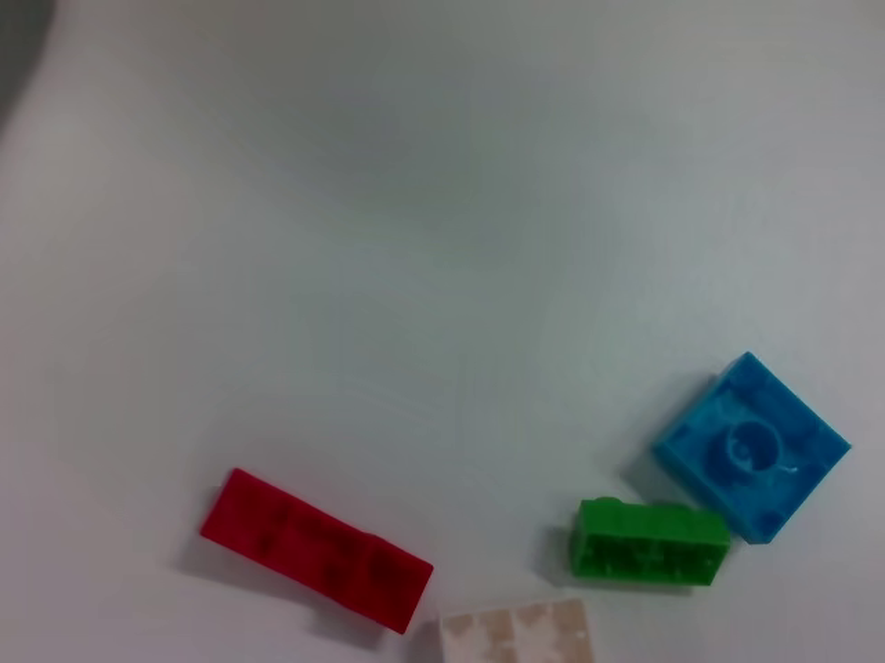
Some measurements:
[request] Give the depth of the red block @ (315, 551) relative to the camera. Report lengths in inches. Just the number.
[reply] 7.2
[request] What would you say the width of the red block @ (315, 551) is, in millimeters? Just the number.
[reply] 15
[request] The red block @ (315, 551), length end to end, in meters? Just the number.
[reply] 0.049
